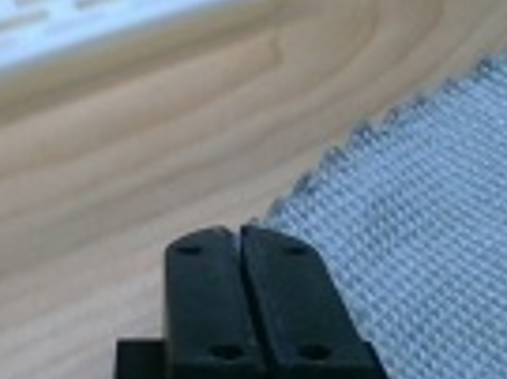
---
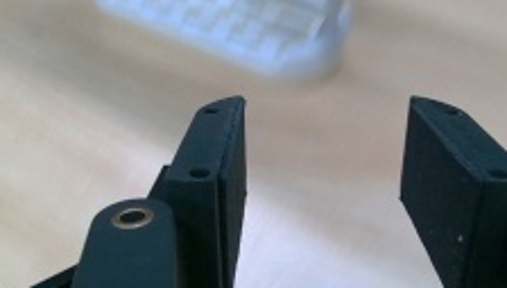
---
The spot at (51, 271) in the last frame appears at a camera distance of 19.5 cm.
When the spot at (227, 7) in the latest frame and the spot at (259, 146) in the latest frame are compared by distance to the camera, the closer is the spot at (259, 146) in the latest frame.
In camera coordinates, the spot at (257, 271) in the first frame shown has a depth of 10.1 cm.
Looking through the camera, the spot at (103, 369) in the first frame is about 16.5 cm away.
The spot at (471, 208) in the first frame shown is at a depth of 18.4 cm.
